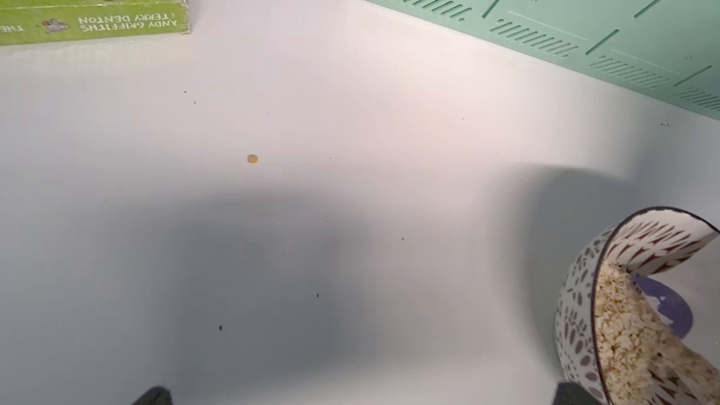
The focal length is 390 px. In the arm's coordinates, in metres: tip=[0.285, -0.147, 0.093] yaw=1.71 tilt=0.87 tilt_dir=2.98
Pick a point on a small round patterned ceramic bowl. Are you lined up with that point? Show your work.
Small round patterned ceramic bowl: at (658, 236)
Spot straight below the gripper: (300, 362)
Gap right in the picture: about 0.174 m
Gap up in the picture: about 0.052 m
Picture right, in the arm's axes = (cos(yaw), sin(yaw)) = (cos(1.71), sin(1.71)) = (-0.139, 0.990)
Picture up, in the arm's axes = (-sin(yaw), cos(yaw)) = (-0.990, -0.139)
Move = gap right * picture right + gap up * picture up = 0.174 * (-0.139, 0.990) + 0.052 * (-0.990, -0.139) = (-0.076, 0.165) m
New position = tip + move = (0.285, -0.147) + (-0.076, 0.165) = (0.209, 0.018) m
Length of the move = sqrt((-0.076)^2 + 0.165^2) = 0.182 m
Lined up (within 0.02 m)? 0.182 >= 0.02, so no
